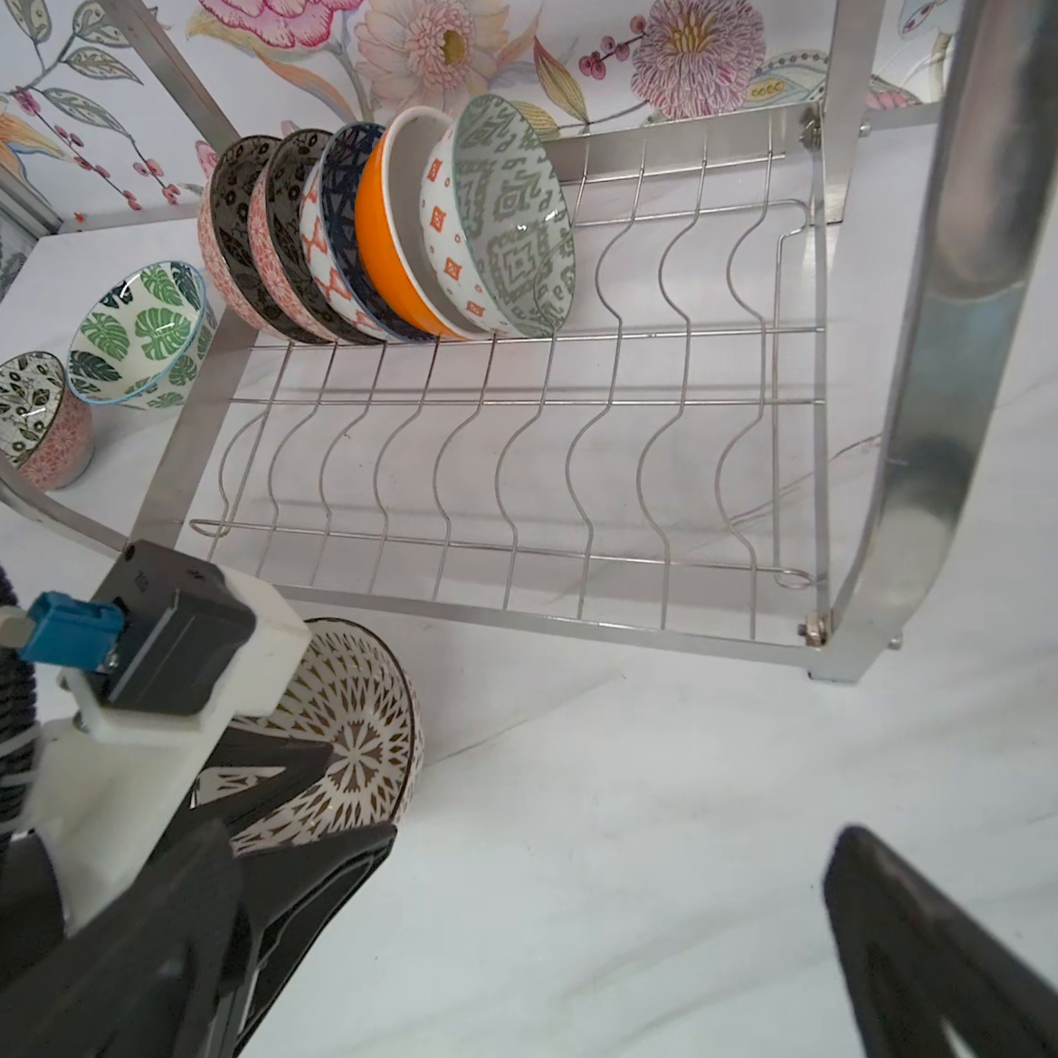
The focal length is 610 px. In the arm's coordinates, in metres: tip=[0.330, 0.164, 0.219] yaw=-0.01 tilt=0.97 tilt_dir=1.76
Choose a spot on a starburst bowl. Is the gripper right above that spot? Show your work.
Starburst bowl: pixel (369, 743)
Spot straight below the gripper: (660, 861)
Error right in the image ≈ -0.110 m
Error up in the image ≈ 0.041 m
Image right, in the arm's axes = (cos(yaw), sin(yaw)) = (cos(-0.01), sin(-0.01)) = (1.000, -0.010)
Image up, in the arm's axes = (-sin(yaw), cos(yaw)) = (0.010, 1.000)
Move = error right * image right + error up * image up = -0.110 * (1.000, -0.010) + 0.041 * (0.010, 1.000) = (-0.110, 0.042) m
Target = tip + move = (0.330, 0.164) + (-0.110, 0.042) = (0.220, 0.206) m
Length of the move = sqrt((-0.110)^2 + 0.042^2) = 0.118 m
Lined up (within 0.02 m)? 0.118 >= 0.02, so no
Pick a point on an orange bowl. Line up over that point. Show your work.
Orange bowl: pixel (395, 236)
Spot straight below the gripper: (660, 861)
Error right in the image ≈ -0.092 m
Error up in the image ≈ 0.253 m
Image right, in the arm's axes = (cos(yaw), sin(yaw)) = (cos(-0.01), sin(-0.01)) = (1.000, -0.010)
Image up, in the arm's axes = (-sin(yaw), cos(yaw)) = (0.010, 1.000)
Move = error right * image right + error up * image up = -0.092 * (1.000, -0.010) + 0.253 * (0.010, 1.000) = (-0.089, 0.254) m
Target = tip + move = (0.330, 0.164) + (-0.089, 0.254) = (0.241, 0.418) m
Length of the move = sqrt((-0.089)^2 + 0.254^2) = 0.269 m
Already lined up (within 0.02 m)? 0.269 >= 0.02, so no
